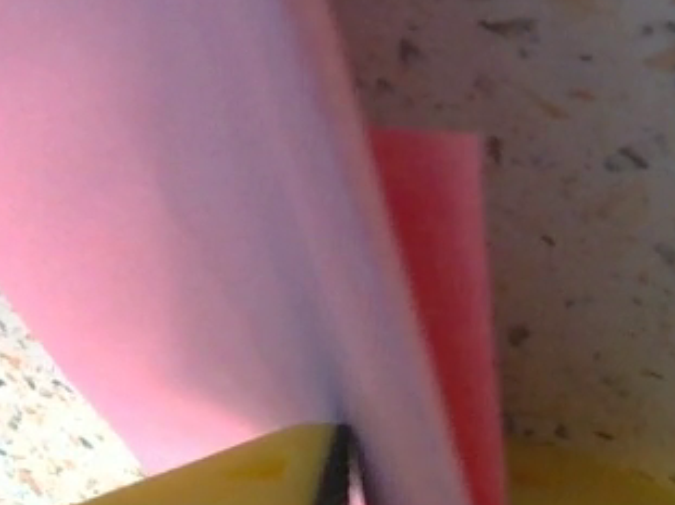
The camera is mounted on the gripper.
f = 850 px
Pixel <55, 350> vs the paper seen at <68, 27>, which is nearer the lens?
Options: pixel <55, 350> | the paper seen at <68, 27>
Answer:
the paper seen at <68, 27>
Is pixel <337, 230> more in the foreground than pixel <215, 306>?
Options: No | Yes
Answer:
Yes
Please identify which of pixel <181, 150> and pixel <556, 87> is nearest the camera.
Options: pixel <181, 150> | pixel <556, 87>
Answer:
pixel <556, 87>
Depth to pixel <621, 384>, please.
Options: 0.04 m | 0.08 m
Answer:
0.08 m
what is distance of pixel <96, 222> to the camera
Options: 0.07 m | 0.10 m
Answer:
0.10 m
